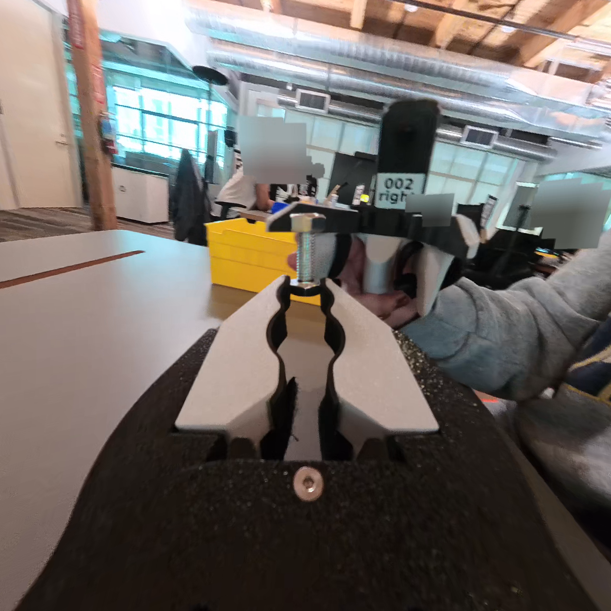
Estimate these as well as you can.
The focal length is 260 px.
How far from the camera would you say the silver nut at (306, 286) is? Say it as you would aloud.
one hundred thirty-one millimetres
Where along the depth axis is the spot at pixel (298, 410), counting from the camera? Say it as you would aloud.
two hundred twenty-five millimetres
Is the spot at pixel (254, 332) located more distant from the camera compared to the silver bolt at (305, 256)? Yes or no?
no
How far off is the spot at pixel (584, 305) from whoever took this picture? Say it as you would aloud.
two hundred seventy-two millimetres
Report the depth value at the spot at pixel (360, 169). Say it as you would aloud.
four thousand five hundred seventy-three millimetres
